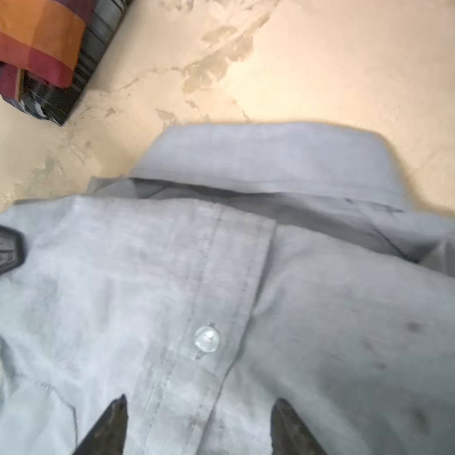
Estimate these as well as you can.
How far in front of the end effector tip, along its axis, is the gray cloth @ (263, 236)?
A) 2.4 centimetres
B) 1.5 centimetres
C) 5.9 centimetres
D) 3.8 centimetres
C
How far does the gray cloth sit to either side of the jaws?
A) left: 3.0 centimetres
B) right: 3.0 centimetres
B
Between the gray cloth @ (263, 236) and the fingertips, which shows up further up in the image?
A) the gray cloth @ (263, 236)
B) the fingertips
A
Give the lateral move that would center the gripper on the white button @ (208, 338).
Right: 0.5 centimetres.
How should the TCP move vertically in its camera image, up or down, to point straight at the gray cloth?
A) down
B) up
B
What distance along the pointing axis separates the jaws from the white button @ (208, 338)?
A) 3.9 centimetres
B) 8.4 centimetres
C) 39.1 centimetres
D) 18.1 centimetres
A
